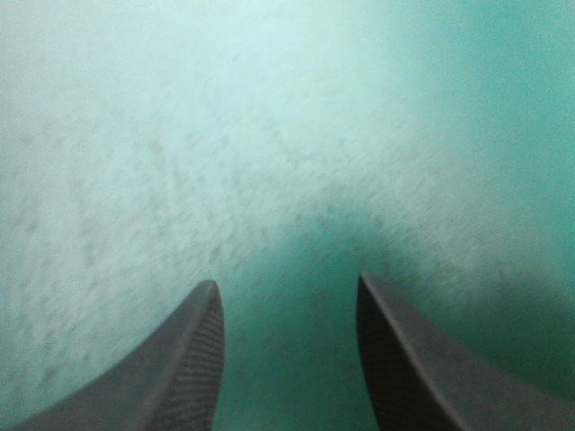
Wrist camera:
- What distance is the spot at pixel (442, 370) from the camera at?
- About 7.2 centimetres.
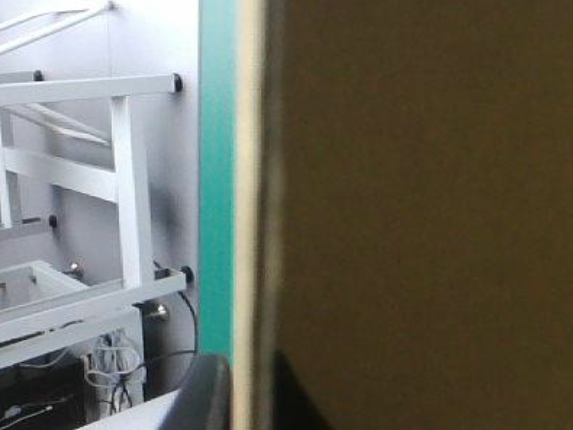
- What distance is the spot at pixel (105, 240) from the camera at?
- About 243.4 centimetres.
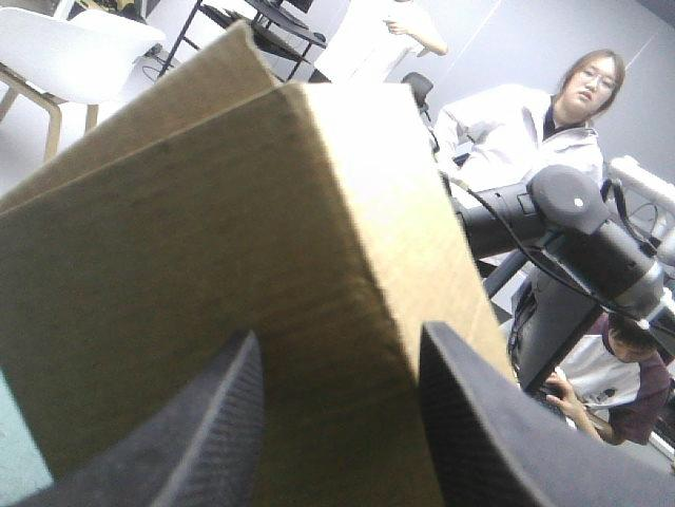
- What distance is the spot at pixel (469, 79) from the camera at?
- About 299.2 centimetres.
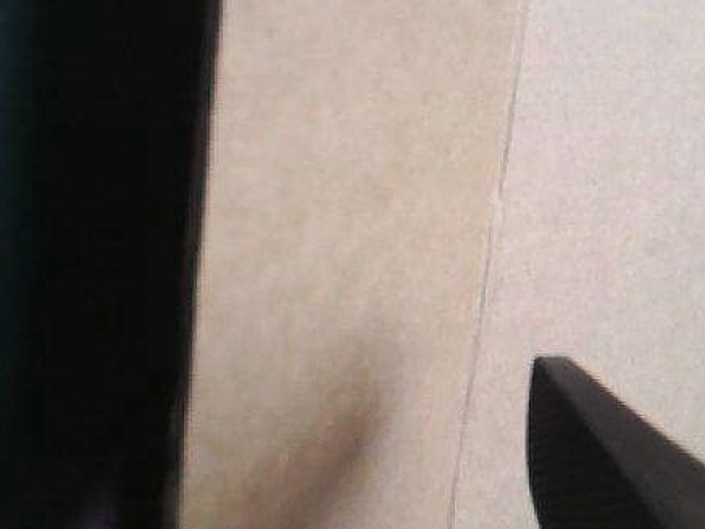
- What distance is the spot at pixel (584, 505) from the camera at?
- About 9.6 centimetres.
